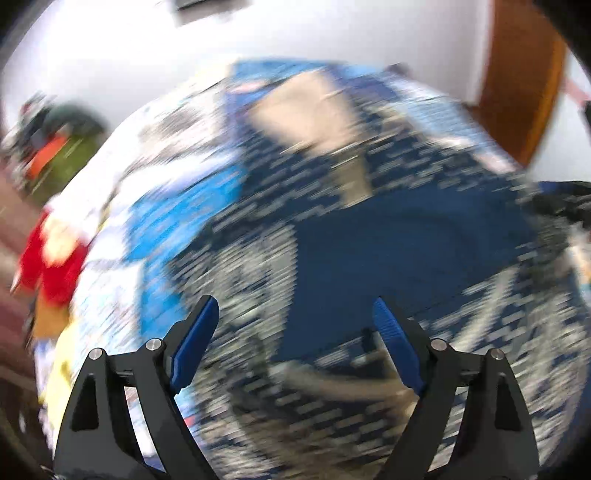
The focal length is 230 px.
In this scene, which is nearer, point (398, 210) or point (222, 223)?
point (398, 210)

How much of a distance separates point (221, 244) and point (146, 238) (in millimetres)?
132

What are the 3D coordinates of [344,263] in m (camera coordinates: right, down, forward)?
(0.050, 0.027, 0.226)

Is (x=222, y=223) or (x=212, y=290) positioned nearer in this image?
(x=212, y=290)

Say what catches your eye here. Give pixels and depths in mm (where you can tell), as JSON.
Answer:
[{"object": "patchwork bedspread", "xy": [177, 222], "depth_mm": 306}, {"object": "patterned navy cloth", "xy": [259, 266], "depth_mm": 248}, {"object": "plain navy garment", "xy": [399, 255], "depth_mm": 210}, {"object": "wooden door", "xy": [517, 74]}]

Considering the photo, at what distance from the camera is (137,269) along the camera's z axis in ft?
0.847

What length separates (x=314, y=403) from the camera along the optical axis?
0.157m

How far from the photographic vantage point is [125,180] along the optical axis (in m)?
0.375

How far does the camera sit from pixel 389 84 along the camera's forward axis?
1.393ft

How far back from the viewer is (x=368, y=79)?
1.448 feet

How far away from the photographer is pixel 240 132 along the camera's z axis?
0.419 meters

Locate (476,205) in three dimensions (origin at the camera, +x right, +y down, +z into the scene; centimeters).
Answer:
(22.6, -4.0, 21.5)

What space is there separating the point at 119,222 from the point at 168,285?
166 millimetres

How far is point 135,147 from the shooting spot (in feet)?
1.437

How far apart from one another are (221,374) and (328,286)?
0.476 ft

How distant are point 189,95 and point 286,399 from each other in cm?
68.0

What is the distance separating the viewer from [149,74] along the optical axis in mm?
867

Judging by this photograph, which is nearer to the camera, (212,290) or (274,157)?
(212,290)
